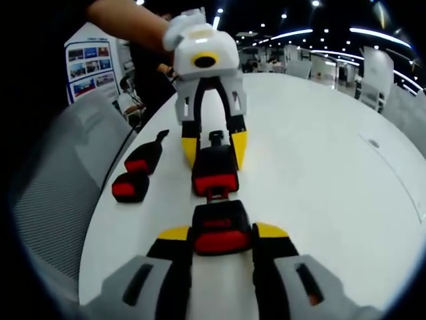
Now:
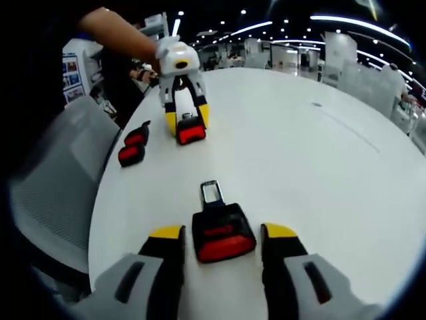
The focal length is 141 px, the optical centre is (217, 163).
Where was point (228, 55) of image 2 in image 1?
[267, 59]
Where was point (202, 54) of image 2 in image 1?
[241, 55]
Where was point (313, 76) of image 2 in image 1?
[349, 92]
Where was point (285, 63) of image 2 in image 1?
[323, 74]
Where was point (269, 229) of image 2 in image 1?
on the gripper
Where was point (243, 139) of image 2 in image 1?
[290, 205]
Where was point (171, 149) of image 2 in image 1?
[182, 195]
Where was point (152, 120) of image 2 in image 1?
[171, 130]
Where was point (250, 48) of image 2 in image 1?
[290, 55]
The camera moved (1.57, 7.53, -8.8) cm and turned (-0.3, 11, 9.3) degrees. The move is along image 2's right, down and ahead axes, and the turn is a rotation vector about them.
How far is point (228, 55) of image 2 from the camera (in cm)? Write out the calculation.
Match in image 1: (267, 59)
Lens distortion: too large to triangulate
Estimated depth: about 463.5 cm
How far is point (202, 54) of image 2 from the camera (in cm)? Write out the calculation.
Match in image 1: (241, 55)
Lens distortion: too large to triangulate
Estimated depth: about 490.4 cm
